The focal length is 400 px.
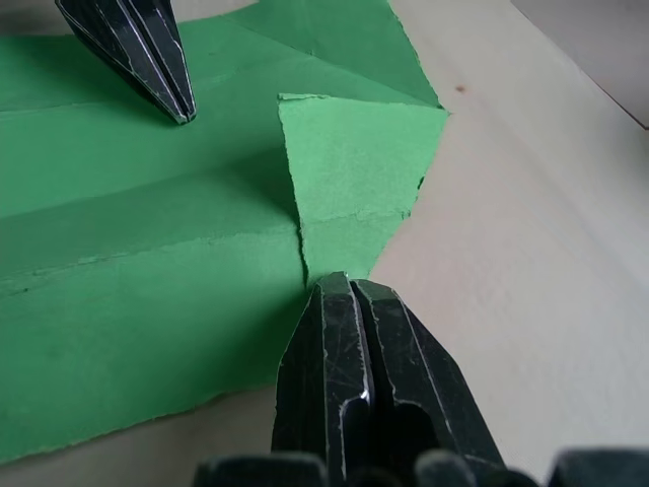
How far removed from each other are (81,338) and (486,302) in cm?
10.4

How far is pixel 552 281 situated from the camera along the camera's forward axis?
121 mm

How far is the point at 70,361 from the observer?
85mm

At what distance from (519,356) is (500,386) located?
0.036ft

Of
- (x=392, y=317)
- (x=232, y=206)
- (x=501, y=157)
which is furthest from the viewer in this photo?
(x=501, y=157)

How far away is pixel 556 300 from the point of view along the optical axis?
4.65 inches

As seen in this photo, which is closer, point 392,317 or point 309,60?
point 392,317

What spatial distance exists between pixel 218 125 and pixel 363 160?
0.179 feet

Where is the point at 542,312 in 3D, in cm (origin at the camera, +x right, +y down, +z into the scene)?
(6.4, 2.1, 11.5)

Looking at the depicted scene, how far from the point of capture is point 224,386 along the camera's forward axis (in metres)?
0.094

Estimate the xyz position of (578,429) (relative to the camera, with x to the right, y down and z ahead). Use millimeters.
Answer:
(65, 48, 101)

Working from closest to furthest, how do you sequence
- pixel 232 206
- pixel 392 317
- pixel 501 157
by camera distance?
pixel 392 317
pixel 232 206
pixel 501 157

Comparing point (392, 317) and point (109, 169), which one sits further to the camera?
point (109, 169)

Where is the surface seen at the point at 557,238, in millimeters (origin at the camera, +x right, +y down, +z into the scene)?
(77, -1, 130)

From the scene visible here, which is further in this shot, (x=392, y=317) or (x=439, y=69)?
(x=439, y=69)

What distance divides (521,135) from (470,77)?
3.3cm

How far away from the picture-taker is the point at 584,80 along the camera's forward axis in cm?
17.6

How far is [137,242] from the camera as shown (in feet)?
0.312

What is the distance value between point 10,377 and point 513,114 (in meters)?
0.179

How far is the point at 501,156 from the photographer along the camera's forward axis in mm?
144

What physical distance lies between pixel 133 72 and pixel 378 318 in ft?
0.338

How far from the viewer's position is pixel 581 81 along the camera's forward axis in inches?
6.91

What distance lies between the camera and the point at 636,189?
0.483ft
